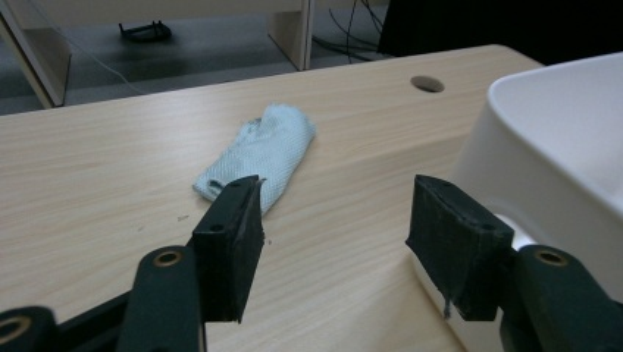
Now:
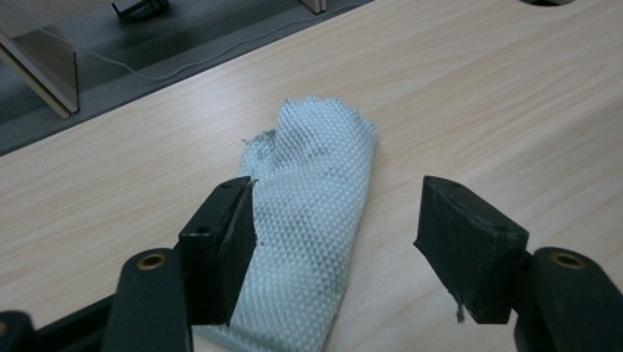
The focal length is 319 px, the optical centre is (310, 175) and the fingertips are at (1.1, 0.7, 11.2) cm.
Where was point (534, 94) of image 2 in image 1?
[403, 130]
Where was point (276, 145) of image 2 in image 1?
[261, 126]
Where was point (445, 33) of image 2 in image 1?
[368, 92]
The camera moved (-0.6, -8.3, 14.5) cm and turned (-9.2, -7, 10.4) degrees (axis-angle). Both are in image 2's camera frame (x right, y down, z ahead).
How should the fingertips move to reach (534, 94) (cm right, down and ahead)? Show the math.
Match in image 1: (403, 130)
Lens distortion: small
Corrected for the turn = (403, 130) rotated by (9.2, 7, -10.4) degrees = (436, 51)
Parallax in x = 436 - 534 = -98 px
Pixels from centre = 436 - 310 = 126 px
Depth = (focal length * move right - pixels from centre * move ahead) / parallax = (319 * (-0.6) - 126 * 14.5) / (-98) = (-191.4 - 1827) / (-98) = -2018.4 / (-98) = 20.6 cm
Right of the camera ~ 14.6 cm
Down from the camera ~ -5.3 cm
From the fingertips = (right, down, depth) - fingertips = (14.6, -5.3, 20.6) - (1.1, 0.7, 11.2) = (13.5, -6.0, 9.4) cm
Between the fingers? no
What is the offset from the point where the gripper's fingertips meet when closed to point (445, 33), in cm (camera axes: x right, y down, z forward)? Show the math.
Match in image 1: (368, 92)
Lens distortion: small
Corrected for the turn = (368, 92) rotated by (9.2, 7, -10.4) degrees = (392, 17)
Parallax in x = 392 - 445 = -53 px
Pixels from centre = 392 - 310 = 82 px
Depth = (focal length * move right - pixels from centre * move ahead) / parallax = (319 * (-0.6) - 82 * 14.5) / (-53) = (-191.4 - 1189) / (-53) = -1380.4 / (-53) = 26.0 cm
Right of the camera ~ 11.2 cm
Down from the camera ~ -11.7 cm
From the fingertips = (right, down, depth) - fingertips = (11.2, -11.7, 26.0) - (1.1, 0.7, 11.2) = (10.1, -12.4, 14.8) cm
Between the fingers? no
